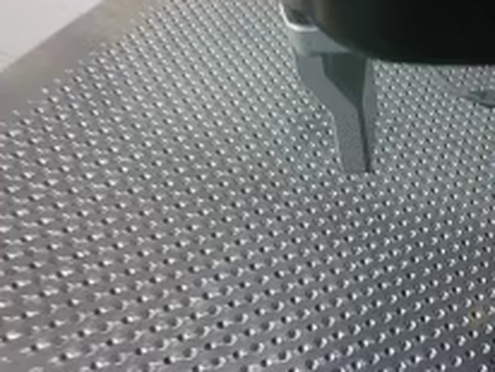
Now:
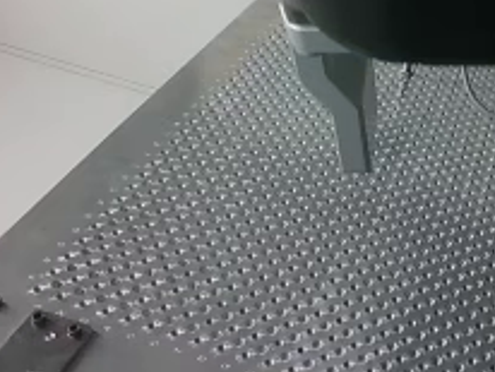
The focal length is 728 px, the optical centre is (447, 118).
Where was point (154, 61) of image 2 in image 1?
hidden
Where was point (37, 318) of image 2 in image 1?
out of view
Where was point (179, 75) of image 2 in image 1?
[57, 40]
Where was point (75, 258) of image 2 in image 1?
out of view
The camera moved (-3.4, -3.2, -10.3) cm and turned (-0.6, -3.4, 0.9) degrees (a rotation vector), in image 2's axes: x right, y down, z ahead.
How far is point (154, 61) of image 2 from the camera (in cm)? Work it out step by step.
Same point in image 1: hidden, so can't triangulate
Depth: about 187.8 cm
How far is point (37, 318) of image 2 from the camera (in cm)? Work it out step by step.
Same point in image 1: out of view, so can't triangulate
Depth: about 57.2 cm
